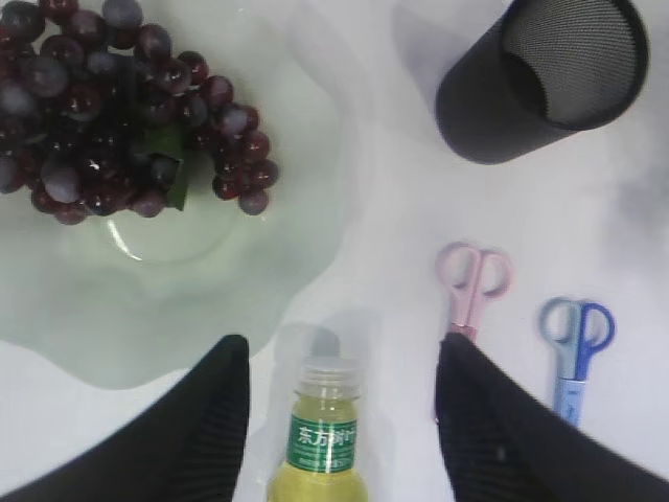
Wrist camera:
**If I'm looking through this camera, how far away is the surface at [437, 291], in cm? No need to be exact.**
35 cm

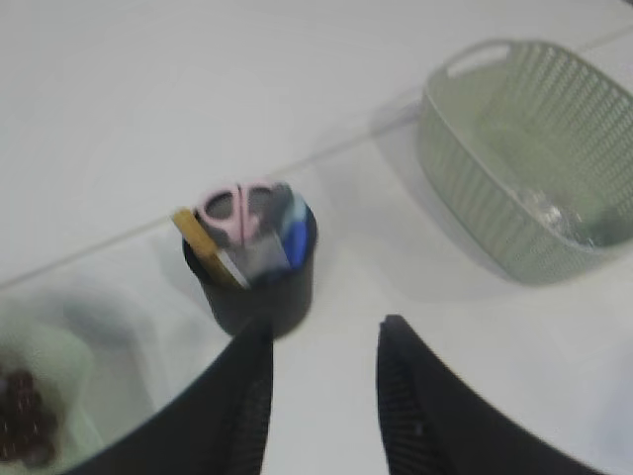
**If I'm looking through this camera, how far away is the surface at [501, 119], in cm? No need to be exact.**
49 cm

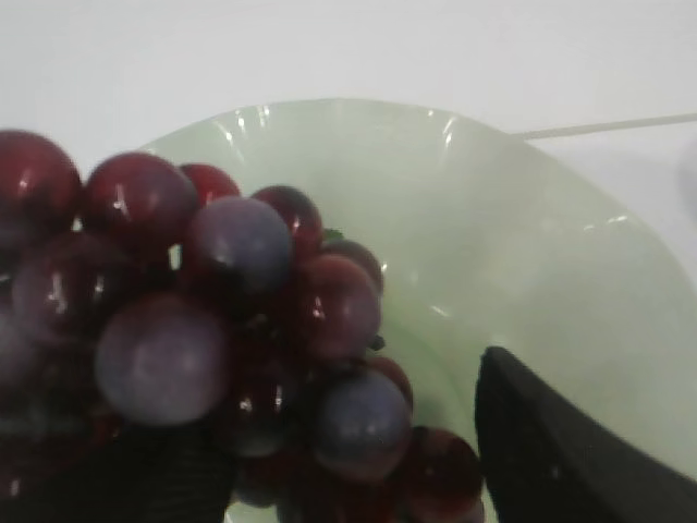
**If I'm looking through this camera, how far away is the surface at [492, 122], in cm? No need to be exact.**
26 cm

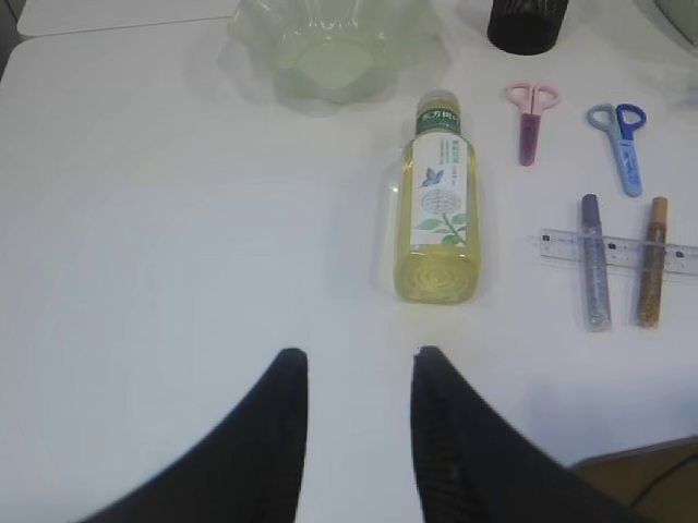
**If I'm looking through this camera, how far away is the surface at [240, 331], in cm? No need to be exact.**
39 cm

